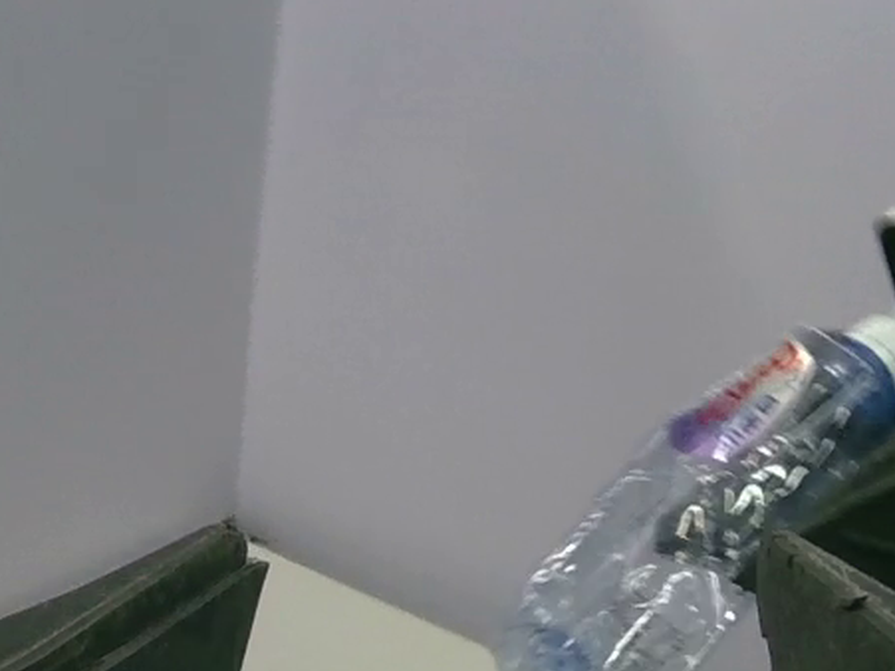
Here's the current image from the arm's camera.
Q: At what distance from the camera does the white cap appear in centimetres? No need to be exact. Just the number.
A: 30
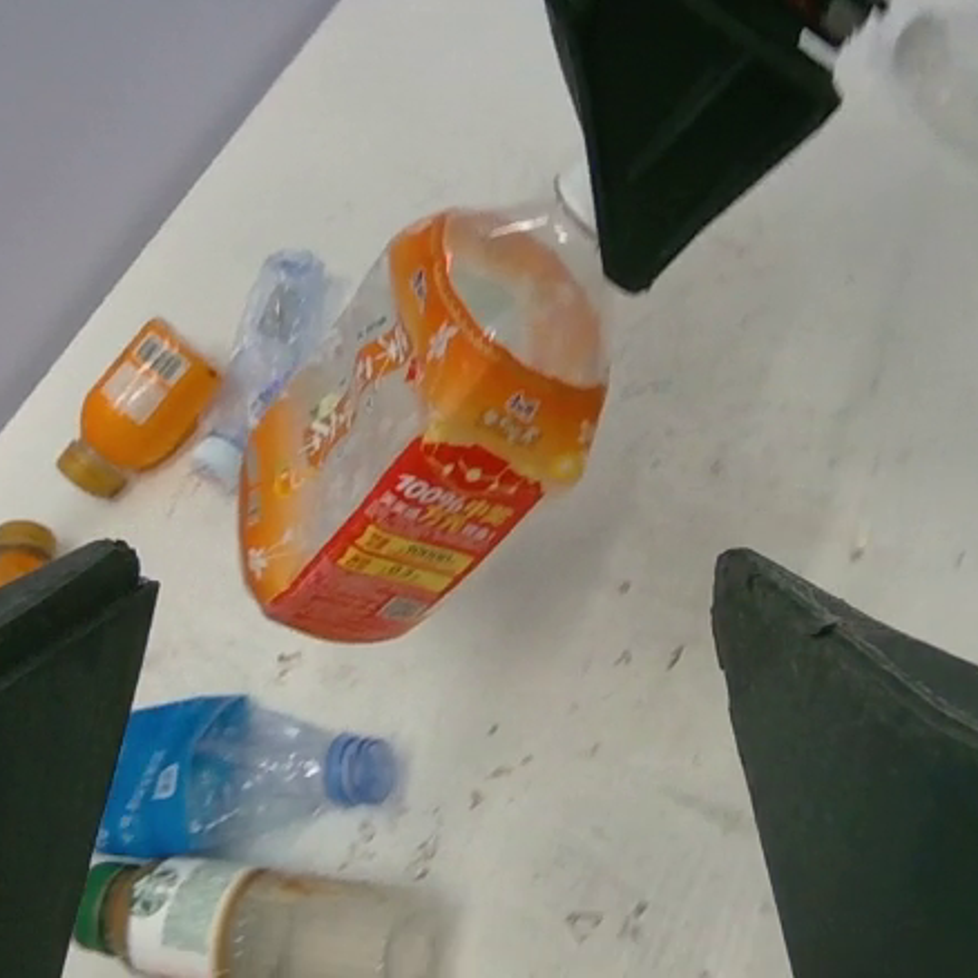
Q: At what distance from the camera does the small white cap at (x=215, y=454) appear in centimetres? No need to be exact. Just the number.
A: 57
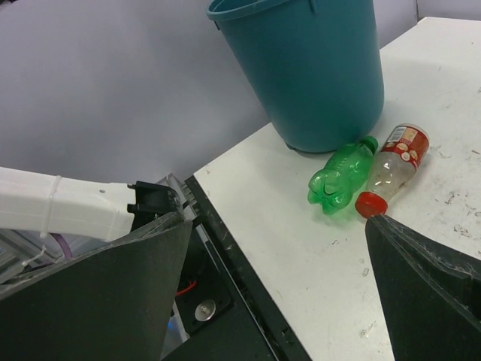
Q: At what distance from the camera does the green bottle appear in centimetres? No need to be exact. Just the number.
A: 43
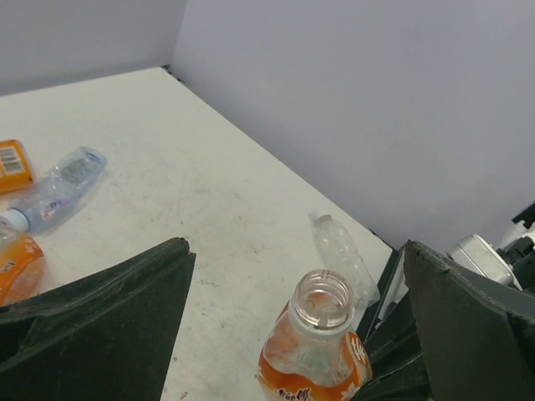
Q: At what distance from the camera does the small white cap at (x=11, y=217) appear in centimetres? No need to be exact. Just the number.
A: 42
